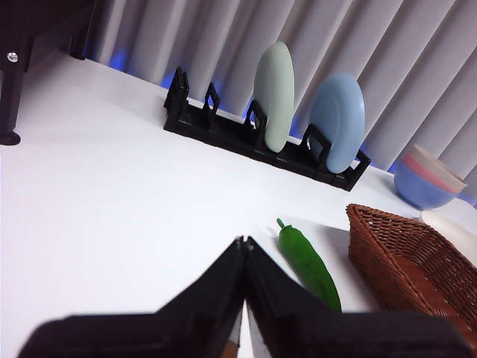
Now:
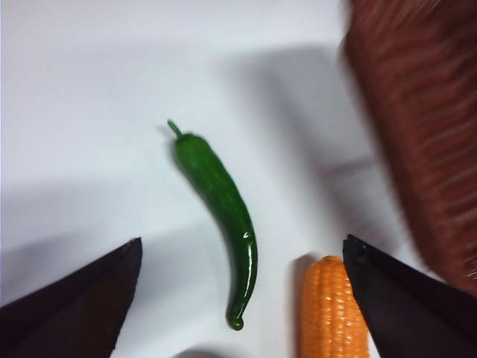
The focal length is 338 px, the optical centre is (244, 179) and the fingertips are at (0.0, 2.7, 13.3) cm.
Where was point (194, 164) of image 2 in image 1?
[293, 244]
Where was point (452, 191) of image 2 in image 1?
out of view
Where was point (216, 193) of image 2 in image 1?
[308, 263]
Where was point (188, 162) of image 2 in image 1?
[288, 241]
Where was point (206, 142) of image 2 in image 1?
[300, 233]
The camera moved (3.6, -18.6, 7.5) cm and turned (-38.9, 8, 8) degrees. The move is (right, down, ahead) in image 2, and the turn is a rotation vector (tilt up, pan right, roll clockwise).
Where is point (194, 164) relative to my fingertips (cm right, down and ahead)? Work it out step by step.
Same point in image 1: (293, 244)
Lens distortion: small
Without the rotation = (293, 244) rotated by (38.9, -8, -8) degrees = (238, -5)
Shift in y = -5 - 164 = -169 px
Pixels from centre = -5 - 179 = -184 px
Depth = (focal length × move down - pixels from centre × move ahead) / shift = (338 × (-18.6) - (-184) × 7.5) / (-169) = (-6286.8 - (-1380)) / (-169) = -4906.8 / (-169) = 29.0 cm
Right of the camera = (x - centre x) × depth / focal length = (194 - 244) × 29.0 / 338 = -4.3 cm
Down from the camera = (y - centre y) × depth / focal length = (164 - 179) × 29.0 / 338 = -1.3 cm
From the fingertips = (right, down, depth) - fingertips = (-4.3, -1.3, 29.0) - (0.0, 2.7, 13.3) = (-4.3, -4.0, 15.7) cm
Would closing now pinch that exact spot? no
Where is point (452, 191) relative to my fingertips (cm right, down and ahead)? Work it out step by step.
Same point in image 1: out of view, so can't triangulate
Estimated depth ≈ 29.4 cm
Right of the camera = (x - centre x) × depth / focal length = (452 - 244) × 29.4 / 338 = 18.1 cm
Down from the camera = (y - centre y) × depth / focal length = (191 - 179) × 29.4 / 338 = 1.0 cm
From the fingertips = (right, down, depth) - fingertips = (18.1, 1.0, 29.4) - (0.0, 2.7, 13.3) = (18.1, -1.7, 16.1) cm
Would closing now pinch that exact spot? no
